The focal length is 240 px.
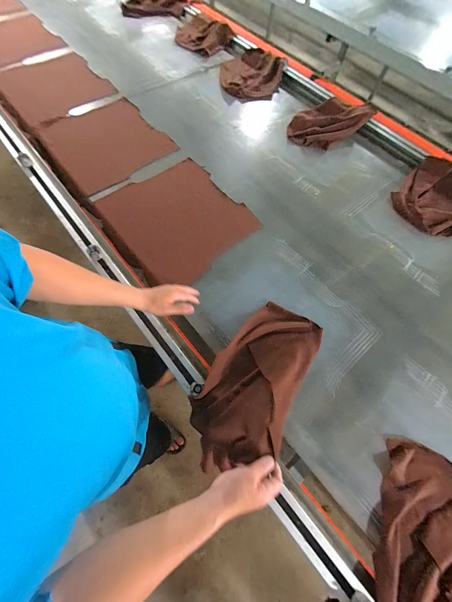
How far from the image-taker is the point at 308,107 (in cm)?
117.8

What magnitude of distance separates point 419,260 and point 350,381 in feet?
1.679

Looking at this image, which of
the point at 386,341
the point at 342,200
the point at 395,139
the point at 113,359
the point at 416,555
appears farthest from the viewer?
the point at 395,139

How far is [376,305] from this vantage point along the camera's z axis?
0.750 m

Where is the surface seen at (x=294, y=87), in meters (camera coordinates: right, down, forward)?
(0.331, -1.043, 1.247)

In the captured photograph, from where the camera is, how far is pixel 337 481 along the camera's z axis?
529 millimetres

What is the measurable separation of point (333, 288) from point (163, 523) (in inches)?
28.12

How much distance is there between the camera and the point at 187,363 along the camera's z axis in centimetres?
60.6

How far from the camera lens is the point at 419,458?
1.840 feet

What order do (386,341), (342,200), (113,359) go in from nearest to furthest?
(113,359)
(386,341)
(342,200)

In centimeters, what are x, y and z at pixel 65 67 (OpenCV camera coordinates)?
(-81.2, -116.9, 123.5)

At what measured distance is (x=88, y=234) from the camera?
77.8 cm

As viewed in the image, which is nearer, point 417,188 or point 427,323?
point 427,323

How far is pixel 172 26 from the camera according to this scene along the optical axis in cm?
154.2

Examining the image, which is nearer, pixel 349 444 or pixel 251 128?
pixel 349 444

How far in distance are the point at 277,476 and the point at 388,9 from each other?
8.542 feet

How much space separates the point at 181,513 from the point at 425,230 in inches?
43.72

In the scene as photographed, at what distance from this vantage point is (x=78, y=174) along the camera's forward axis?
105.2 cm

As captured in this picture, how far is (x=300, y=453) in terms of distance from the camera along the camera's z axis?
0.553m

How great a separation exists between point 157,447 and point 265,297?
3.358ft

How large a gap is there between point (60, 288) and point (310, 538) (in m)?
0.714

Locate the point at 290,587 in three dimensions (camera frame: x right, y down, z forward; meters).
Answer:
(0.279, 1.251, 0.968)

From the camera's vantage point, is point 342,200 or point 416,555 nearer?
point 416,555
